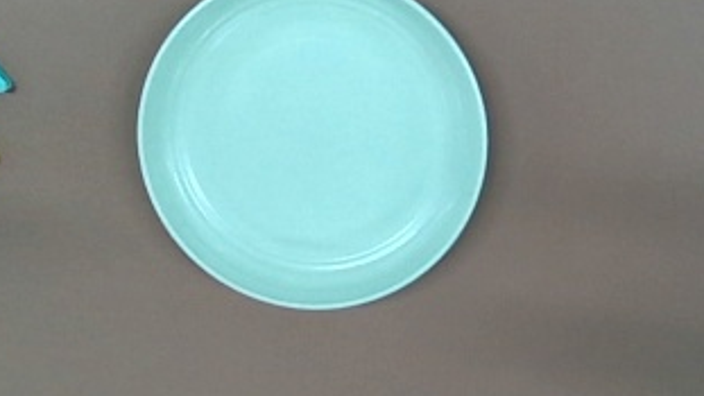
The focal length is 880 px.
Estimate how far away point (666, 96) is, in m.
0.505
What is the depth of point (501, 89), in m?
0.509
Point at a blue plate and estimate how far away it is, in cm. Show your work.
Position in the image: (315, 139)
Endpoints: (139, 138), (485, 138)
Apparent size = 485 - 139 = 346 px
True size: about 19.8 cm
Distance from the camera = focal length * true size / apparent size = 880 * 19.8 / 346 = 50.4 cm
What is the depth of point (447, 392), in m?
0.564
